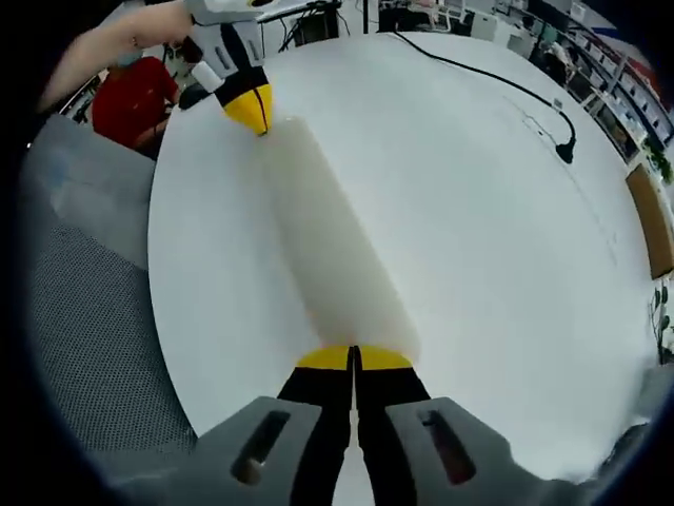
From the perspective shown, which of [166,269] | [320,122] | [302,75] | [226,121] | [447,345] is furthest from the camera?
[302,75]

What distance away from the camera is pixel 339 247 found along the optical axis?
17.8 cm

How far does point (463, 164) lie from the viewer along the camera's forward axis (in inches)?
7.97

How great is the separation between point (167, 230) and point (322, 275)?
0.650ft

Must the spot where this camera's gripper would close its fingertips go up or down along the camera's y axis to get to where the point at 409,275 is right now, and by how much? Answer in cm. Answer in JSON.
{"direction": "up", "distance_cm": 3.3}

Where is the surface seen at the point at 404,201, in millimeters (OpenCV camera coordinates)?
(50, -40, 189)

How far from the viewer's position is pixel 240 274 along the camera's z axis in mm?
175

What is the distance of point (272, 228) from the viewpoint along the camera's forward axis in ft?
0.617

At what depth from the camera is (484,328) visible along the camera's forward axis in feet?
0.480

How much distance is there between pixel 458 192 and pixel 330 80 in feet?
0.854

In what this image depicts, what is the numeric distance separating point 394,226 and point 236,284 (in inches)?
5.61

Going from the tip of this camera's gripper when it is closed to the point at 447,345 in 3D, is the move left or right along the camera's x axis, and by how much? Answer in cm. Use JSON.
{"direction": "right", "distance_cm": 6.4}

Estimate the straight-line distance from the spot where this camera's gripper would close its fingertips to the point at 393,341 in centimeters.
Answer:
3.4

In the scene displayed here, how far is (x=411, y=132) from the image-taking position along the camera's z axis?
22.2 cm

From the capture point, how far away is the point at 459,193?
7.49 inches

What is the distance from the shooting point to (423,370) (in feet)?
0.460

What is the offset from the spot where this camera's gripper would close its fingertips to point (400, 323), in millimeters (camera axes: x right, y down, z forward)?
(28, 1, 27)

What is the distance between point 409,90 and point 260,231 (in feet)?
0.922

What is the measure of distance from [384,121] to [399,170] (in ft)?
0.257

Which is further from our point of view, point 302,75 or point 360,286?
point 302,75

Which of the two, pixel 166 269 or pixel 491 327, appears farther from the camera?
pixel 166 269

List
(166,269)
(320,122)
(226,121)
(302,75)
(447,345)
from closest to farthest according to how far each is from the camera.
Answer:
(447,345)
(166,269)
(320,122)
(226,121)
(302,75)

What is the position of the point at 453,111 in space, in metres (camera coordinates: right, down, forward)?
(0.144, -0.185, 0.238)

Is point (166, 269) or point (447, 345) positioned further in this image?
point (166, 269)

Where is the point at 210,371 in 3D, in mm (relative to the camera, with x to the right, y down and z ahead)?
(-120, 108, 144)

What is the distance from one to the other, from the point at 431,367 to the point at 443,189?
0.511ft

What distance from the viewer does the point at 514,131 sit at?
0.226 metres
